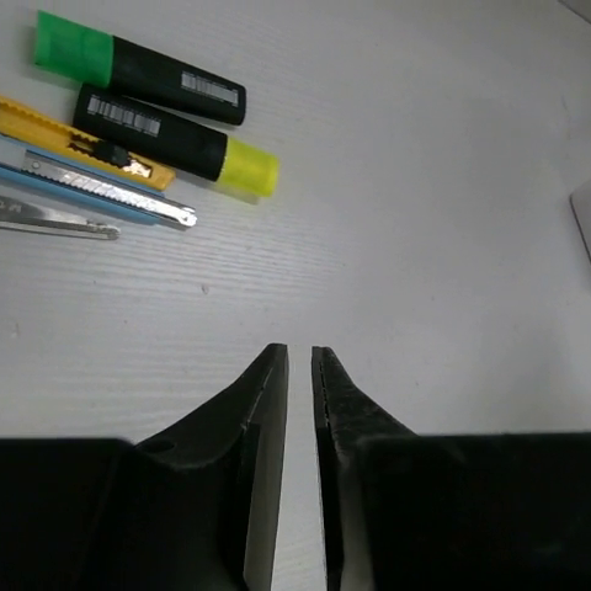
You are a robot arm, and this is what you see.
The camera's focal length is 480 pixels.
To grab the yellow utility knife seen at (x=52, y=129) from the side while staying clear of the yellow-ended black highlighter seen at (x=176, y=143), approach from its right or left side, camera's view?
Left.
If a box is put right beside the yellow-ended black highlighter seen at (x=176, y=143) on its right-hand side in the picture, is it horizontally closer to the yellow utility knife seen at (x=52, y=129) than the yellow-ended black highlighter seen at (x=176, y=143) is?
No.
